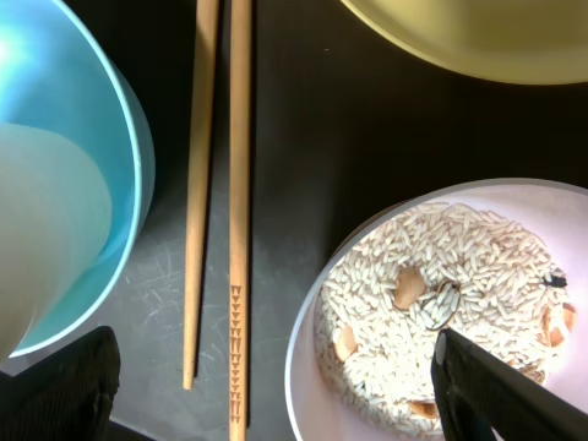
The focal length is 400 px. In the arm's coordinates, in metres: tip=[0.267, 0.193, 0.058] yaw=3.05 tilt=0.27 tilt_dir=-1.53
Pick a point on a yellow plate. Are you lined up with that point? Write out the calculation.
Yellow plate: at (528, 42)
Spot straight below the gripper: (277, 277)
Error right in the picture ≈ 0.085 m
Error up in the picture ≈ 0.087 m
Picture right, in the arm's axes = (cos(yaw), sin(yaw)) = (cos(3.05), sin(3.05)) = (-0.996, 0.091)
Picture up, in the arm's axes = (-sin(yaw), cos(yaw)) = (-0.091, -0.996)
Move = error right × picture right + error up × picture up = 0.085 × (-0.996, 0.091) + 0.087 × (-0.091, -0.996) = (-0.093, -0.079) m
Target = tip + move = (0.267, 0.193) + (-0.093, -0.079) = (0.174, 0.114) m
Distance to move = √((-0.093)² + (-0.079)²) = 0.122 m
Lined up (within 0.02 m)? 0.122 ≥ 0.02, so no
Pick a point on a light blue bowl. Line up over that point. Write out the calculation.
Light blue bowl: at (0, 60)
Spot straight below the gripper: (277, 277)
Error right in the picture ≈ -0.102 m
Error up in the picture ≈ 0.084 m
Picture right, in the arm's axes = (cos(yaw), sin(yaw)) = (cos(3.05), sin(3.05)) = (-0.996, 0.091)
Picture up, in the arm's axes = (-sin(yaw), cos(yaw)) = (-0.091, -0.996)
Move = error right × picture right + error up × picture up = -0.102 × (-0.996, 0.091) + 0.084 × (-0.091, -0.996) = (0.094, -0.093) m
Target = tip + move = (0.267, 0.193) + (0.094, -0.093) = (0.361, 0.100) m
Distance to move = √(0.094² + (-0.093)²) = 0.132 m
Lined up before the move (within 0.02 m)? 0.132 ≥ 0.02, so no
